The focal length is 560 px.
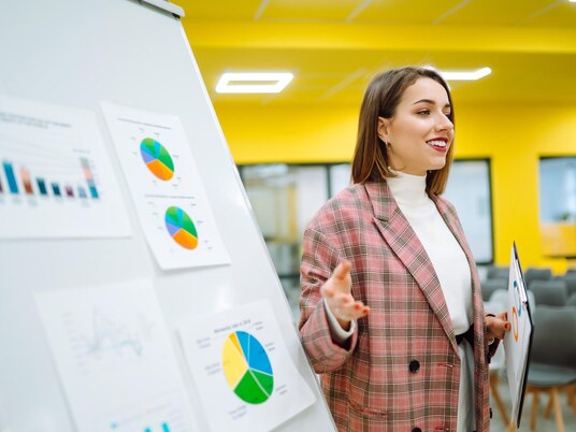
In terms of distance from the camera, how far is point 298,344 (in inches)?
45.3

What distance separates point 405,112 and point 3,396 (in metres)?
1.10

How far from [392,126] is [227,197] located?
541mm

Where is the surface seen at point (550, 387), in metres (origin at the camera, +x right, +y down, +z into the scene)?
(1.52, 0.99, 3.20)

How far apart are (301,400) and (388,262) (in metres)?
0.40

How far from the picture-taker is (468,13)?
16.2 ft

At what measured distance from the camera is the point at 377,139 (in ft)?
4.87

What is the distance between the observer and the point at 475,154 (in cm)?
826

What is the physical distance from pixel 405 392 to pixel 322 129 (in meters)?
6.84

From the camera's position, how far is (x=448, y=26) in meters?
5.28

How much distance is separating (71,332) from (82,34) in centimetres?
50

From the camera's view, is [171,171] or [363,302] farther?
[363,302]

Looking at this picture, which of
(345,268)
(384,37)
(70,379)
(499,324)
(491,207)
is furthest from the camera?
(491,207)

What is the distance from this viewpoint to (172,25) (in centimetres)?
122

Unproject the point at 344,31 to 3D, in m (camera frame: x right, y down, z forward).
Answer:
(0.52, -1.68, 5.12)

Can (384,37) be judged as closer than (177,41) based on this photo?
No

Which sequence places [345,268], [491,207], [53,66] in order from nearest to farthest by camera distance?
[53,66] < [345,268] < [491,207]

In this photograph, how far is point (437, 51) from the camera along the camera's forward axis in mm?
5316

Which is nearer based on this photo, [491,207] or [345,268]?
[345,268]

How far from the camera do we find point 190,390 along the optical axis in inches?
35.0

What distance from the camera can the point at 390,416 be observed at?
4.21 feet

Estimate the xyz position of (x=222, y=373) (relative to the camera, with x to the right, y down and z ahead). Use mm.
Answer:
(-110, 267, 953)

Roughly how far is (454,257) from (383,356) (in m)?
0.34
